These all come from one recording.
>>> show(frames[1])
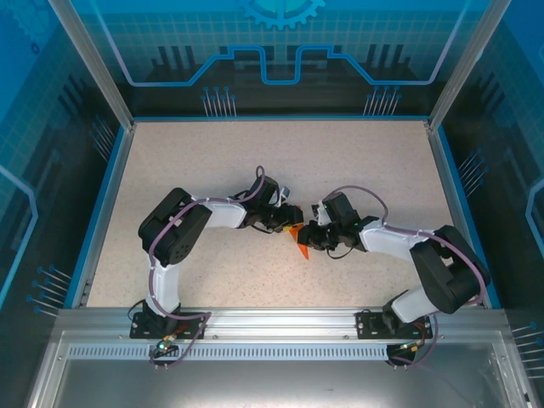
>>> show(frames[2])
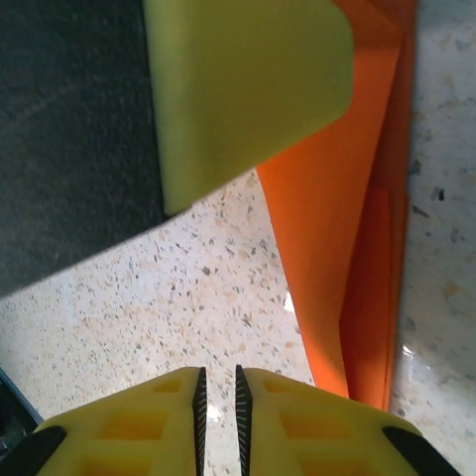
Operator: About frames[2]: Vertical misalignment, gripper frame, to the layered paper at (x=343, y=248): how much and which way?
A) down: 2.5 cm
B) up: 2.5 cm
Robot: B
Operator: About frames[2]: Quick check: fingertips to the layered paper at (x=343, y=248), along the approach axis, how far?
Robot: 2.4 cm
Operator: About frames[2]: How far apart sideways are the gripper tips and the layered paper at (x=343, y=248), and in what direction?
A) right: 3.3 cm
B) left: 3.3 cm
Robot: A
